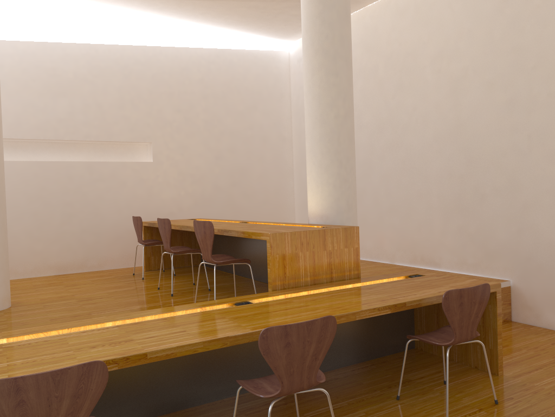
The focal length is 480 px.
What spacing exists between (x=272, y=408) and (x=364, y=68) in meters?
4.52

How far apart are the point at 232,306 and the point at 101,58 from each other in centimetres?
455

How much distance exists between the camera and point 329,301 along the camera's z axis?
2798 millimetres

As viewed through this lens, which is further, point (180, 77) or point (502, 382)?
point (180, 77)

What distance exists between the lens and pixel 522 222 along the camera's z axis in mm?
4325

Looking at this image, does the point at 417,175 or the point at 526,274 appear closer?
the point at 526,274

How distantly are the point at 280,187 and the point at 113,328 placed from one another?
5246mm

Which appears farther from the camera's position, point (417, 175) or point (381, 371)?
point (417, 175)

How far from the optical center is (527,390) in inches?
114

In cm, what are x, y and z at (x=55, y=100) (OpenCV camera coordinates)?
(-270, -131, 584)

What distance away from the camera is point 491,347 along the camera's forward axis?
3174 mm

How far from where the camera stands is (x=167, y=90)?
6.54 m

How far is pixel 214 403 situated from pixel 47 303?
2.10 m

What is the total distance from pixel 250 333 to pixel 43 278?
426cm

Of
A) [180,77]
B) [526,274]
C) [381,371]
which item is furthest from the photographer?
[180,77]

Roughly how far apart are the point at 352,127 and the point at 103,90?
360 cm

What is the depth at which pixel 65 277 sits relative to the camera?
5609mm

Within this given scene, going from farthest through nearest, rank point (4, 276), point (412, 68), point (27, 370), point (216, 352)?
point (412, 68)
point (4, 276)
point (216, 352)
point (27, 370)

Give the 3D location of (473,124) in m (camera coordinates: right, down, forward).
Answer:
(1.92, -0.82, 4.72)

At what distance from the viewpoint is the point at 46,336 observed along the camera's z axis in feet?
7.67

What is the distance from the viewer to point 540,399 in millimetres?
2766

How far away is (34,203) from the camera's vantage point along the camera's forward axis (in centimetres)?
573

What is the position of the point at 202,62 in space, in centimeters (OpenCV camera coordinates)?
(-106, -206, 680)
